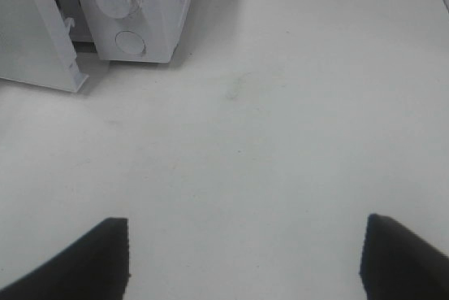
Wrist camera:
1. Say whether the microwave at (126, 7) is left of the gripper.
Yes
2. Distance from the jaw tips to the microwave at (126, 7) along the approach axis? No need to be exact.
Approx. 37 cm.
